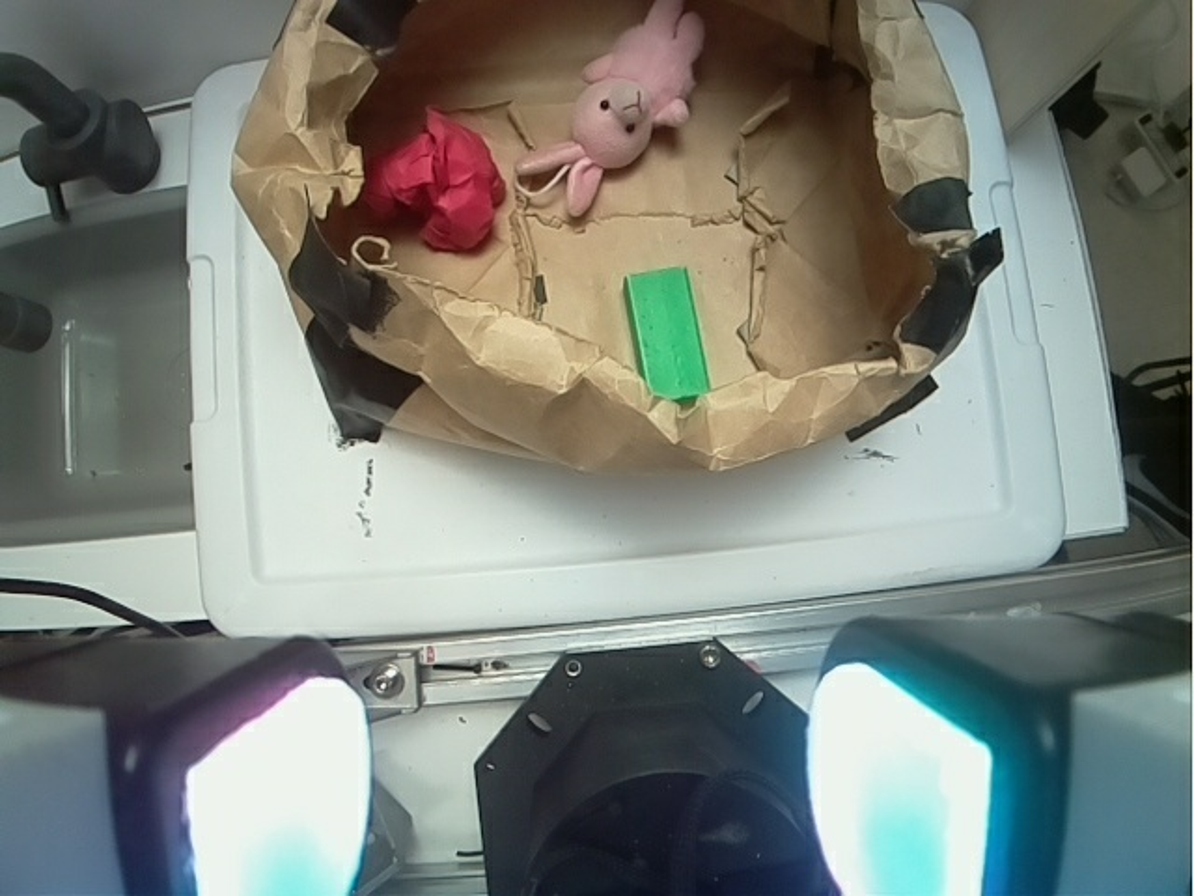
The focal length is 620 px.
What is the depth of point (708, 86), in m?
0.296
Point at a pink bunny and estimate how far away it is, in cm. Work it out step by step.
Location: (640, 84)
Edge pixels: (584, 72), (648, 137)
Span in the image = √((648 − 584)² + (137 − 72)²) = 91 px
Physical span ≈ 4.3 cm
Distance = focal length × physical span / span in the image = 620 × 4.3 / 91 = 29.3 cm
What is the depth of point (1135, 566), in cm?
27.7
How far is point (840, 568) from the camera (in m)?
0.277
